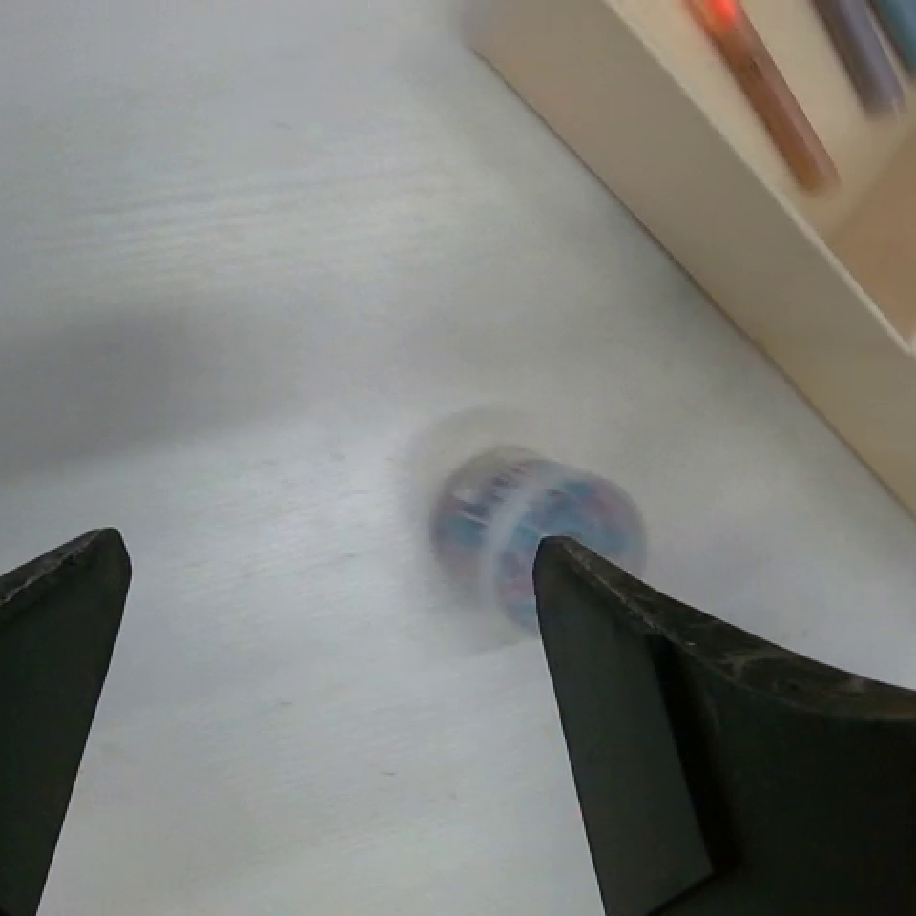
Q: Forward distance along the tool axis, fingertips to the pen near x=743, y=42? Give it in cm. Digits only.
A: 21.1
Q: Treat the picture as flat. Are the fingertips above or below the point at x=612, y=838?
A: above
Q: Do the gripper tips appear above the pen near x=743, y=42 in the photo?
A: no
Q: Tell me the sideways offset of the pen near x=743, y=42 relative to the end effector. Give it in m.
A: right by 0.146
